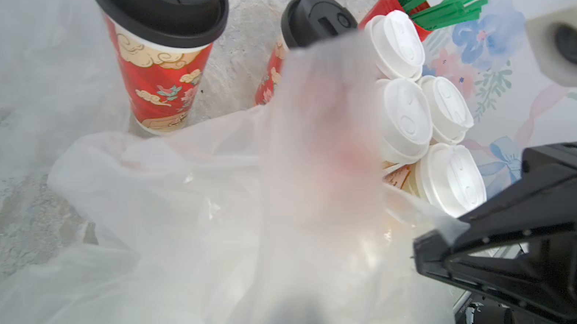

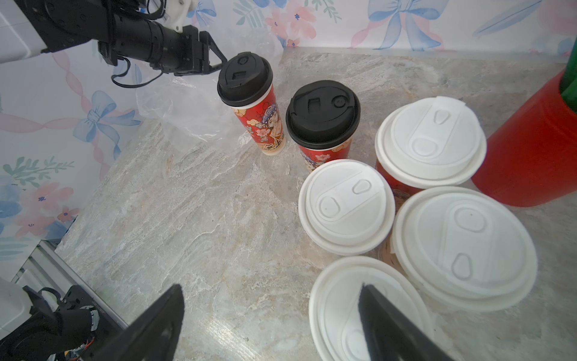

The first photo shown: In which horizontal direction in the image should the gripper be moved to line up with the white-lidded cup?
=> right
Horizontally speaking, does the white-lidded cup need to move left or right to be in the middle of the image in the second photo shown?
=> left
